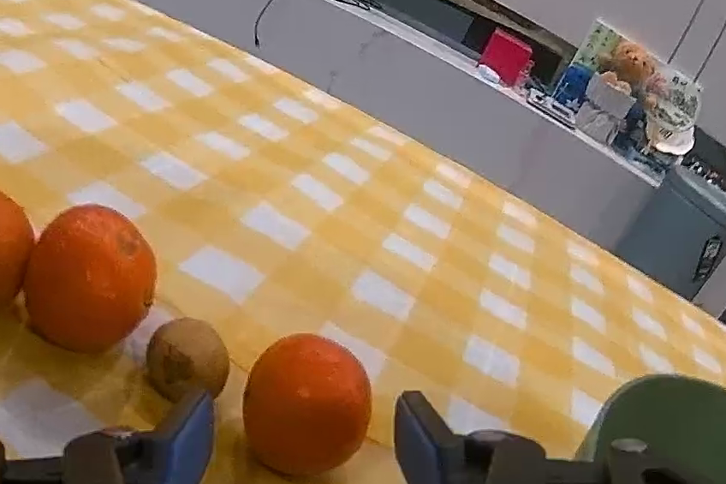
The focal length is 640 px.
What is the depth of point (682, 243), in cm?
134.5
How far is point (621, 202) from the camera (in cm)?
157.5
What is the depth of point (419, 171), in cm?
47.2
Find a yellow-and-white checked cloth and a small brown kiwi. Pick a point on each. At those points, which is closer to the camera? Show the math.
Yellow-and-white checked cloth: pixel (281, 206), depth ≈ 33.8 cm
Small brown kiwi: pixel (186, 354), depth ≈ 19.3 cm
Comparison: 19.3 < 33.8
Closer to the camera: small brown kiwi
